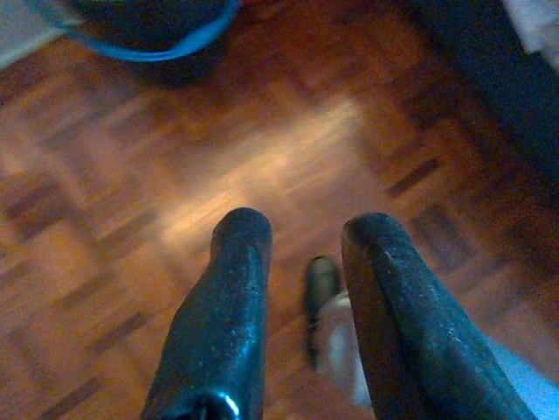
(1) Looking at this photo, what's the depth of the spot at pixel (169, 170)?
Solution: about 670 millimetres
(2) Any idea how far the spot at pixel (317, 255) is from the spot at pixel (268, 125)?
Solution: about 268 millimetres
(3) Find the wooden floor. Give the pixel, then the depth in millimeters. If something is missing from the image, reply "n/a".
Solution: (218, 157), 676 millimetres
